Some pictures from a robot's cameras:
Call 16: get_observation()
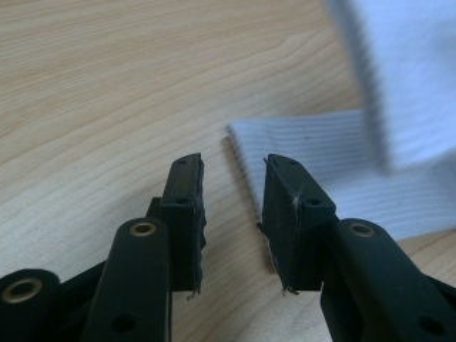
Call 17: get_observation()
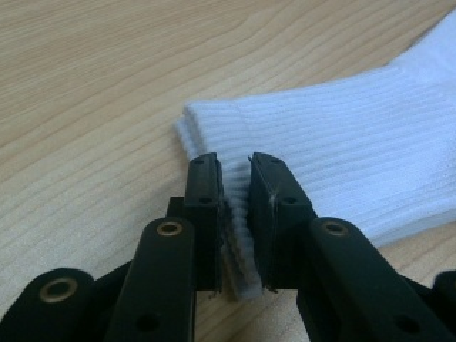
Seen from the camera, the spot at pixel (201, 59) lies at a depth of 15cm.
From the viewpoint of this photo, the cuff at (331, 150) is 12cm away.
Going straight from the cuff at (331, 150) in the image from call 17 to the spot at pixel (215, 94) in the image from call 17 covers 6cm.
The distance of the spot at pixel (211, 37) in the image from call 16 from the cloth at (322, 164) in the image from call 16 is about 10cm.
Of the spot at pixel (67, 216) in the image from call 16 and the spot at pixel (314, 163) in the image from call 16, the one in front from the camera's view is the spot at pixel (67, 216) in the image from call 16.
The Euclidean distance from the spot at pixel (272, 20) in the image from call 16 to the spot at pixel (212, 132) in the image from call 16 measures 10cm.
